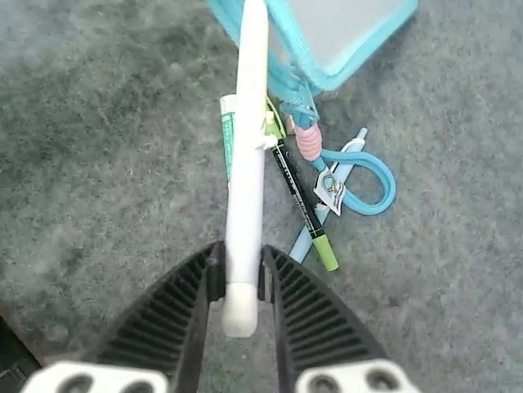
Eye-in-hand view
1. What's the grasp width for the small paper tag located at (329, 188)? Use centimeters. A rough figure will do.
About 3 cm, judging by the image.
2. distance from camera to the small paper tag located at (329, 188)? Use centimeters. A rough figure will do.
The small paper tag located at (329, 188) sits about 27 cm away.
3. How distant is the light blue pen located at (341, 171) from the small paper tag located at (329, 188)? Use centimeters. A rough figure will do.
Roughly 2 cm in a straight line.
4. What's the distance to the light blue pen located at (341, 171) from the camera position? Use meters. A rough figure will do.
It's roughly 0.28 m from the lens.
